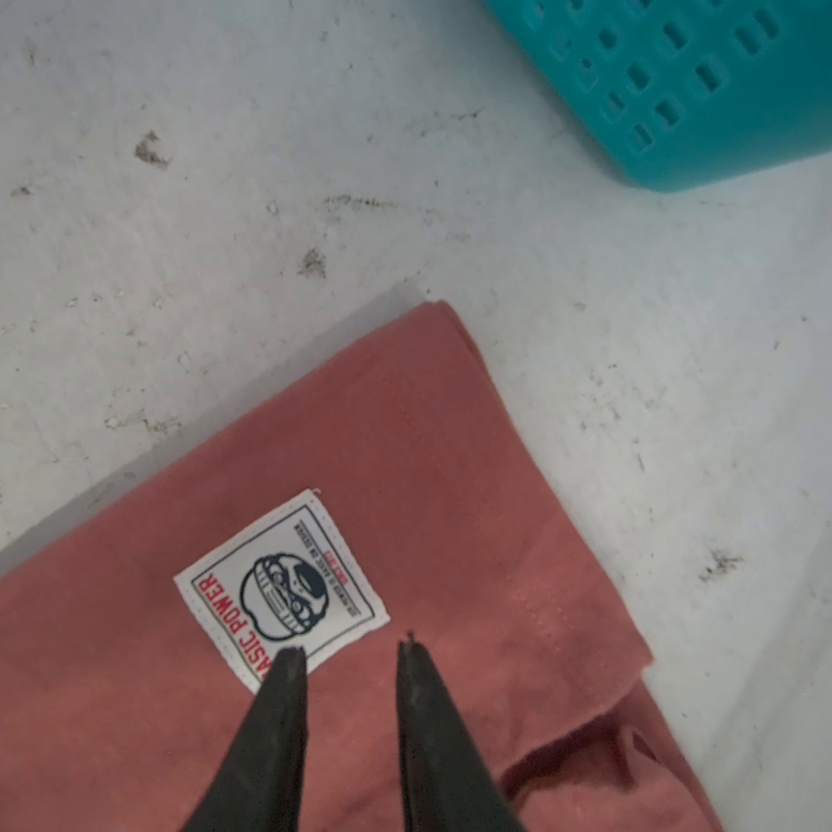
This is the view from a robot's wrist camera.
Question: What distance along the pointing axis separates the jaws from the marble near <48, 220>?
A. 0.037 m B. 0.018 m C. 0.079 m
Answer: C.

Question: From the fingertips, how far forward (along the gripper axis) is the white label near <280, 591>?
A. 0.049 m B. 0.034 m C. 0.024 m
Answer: B.

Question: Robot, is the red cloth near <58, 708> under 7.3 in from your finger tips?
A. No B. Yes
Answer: B.

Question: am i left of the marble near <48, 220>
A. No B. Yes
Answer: A.

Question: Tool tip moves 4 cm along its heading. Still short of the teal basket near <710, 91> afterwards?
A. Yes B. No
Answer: A.

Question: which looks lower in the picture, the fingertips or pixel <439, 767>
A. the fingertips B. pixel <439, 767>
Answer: B.

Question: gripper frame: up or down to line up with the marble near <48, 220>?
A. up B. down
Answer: A.

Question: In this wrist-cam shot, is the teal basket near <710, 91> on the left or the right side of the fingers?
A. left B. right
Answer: B.

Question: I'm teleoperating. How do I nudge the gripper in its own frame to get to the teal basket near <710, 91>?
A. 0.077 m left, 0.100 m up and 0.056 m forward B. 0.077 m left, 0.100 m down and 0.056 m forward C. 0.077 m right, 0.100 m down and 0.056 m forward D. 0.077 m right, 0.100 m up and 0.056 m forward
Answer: D.

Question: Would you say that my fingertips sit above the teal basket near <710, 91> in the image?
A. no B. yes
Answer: A.

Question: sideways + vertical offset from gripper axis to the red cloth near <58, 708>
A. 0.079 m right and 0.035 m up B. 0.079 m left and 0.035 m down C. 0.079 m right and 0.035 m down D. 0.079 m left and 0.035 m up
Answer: B.

